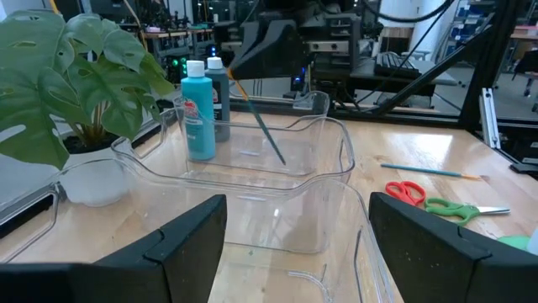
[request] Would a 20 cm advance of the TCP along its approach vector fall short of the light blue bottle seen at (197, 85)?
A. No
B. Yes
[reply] B. Yes
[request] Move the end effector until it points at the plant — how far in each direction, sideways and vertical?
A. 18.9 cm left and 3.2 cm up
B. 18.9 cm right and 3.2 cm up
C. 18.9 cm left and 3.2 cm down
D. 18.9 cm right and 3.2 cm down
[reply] A. 18.9 cm left and 3.2 cm up
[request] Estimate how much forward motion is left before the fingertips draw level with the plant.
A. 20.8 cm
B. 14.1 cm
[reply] B. 14.1 cm
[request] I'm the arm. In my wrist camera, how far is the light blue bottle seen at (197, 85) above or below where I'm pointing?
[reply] 1.2 cm up
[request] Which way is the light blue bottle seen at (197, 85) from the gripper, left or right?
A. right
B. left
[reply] B. left
